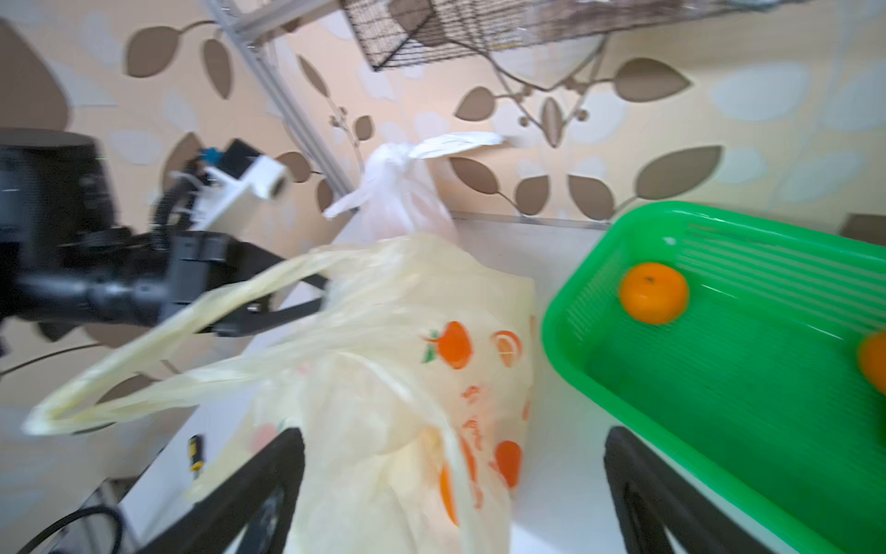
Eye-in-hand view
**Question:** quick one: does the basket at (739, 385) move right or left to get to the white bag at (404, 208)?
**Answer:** left

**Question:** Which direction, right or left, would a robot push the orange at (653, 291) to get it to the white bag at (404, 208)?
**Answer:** left

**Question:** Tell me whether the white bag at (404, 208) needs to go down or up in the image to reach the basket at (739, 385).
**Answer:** down

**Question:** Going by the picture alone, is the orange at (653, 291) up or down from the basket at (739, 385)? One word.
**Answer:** up

